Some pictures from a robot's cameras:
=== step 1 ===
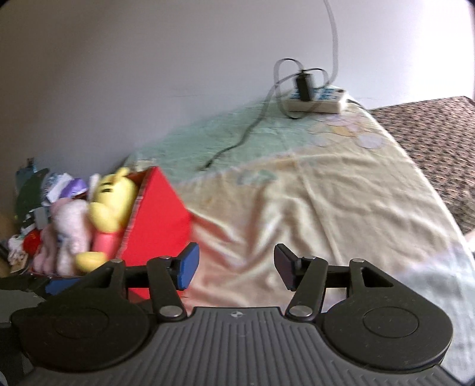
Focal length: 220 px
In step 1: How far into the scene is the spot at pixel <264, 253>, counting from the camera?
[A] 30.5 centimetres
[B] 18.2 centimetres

[A] 30.5 centimetres

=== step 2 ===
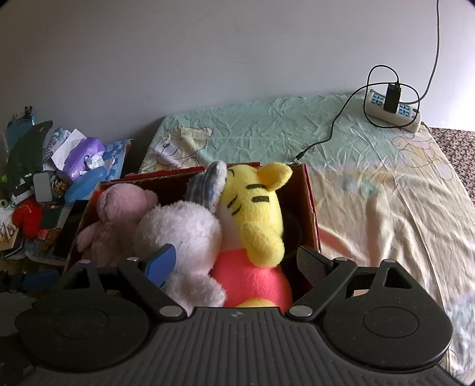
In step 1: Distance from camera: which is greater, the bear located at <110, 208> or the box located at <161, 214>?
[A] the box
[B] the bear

[A] the box

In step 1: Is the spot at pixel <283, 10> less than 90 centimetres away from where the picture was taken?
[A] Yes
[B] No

[A] Yes

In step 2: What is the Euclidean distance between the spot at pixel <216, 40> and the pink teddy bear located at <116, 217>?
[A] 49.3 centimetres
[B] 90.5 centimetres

[A] 49.3 centimetres

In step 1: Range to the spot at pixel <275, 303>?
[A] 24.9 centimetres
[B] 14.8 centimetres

[A] 24.9 centimetres

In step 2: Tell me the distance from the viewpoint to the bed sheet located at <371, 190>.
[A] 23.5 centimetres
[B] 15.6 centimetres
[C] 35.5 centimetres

[C] 35.5 centimetres

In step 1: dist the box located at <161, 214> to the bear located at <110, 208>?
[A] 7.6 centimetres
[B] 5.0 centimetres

[A] 7.6 centimetres

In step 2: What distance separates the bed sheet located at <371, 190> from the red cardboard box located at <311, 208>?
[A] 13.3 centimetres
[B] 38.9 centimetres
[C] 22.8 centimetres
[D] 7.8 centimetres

[C] 22.8 centimetres

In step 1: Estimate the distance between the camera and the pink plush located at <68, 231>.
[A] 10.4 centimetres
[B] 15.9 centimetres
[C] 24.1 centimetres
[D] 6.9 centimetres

[C] 24.1 centimetres

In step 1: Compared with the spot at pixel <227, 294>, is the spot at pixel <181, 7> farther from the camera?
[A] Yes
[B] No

[A] Yes

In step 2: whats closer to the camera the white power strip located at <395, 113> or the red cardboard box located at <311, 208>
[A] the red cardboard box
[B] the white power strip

[A] the red cardboard box

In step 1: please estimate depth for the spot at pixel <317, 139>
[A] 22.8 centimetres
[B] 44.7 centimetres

[B] 44.7 centimetres

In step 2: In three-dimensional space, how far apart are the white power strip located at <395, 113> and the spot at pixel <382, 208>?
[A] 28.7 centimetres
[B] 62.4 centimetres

[A] 28.7 centimetres

